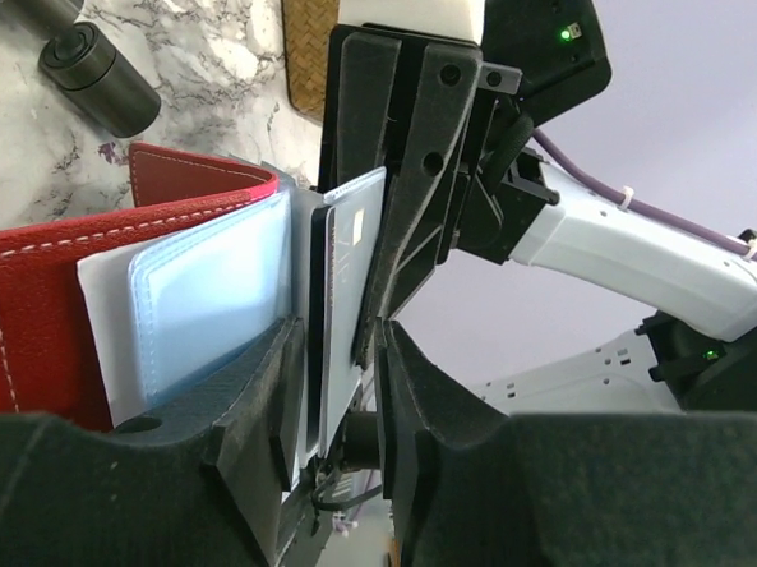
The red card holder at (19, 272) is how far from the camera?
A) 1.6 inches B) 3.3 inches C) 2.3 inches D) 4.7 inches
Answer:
B
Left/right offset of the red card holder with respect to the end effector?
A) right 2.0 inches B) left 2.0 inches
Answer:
B
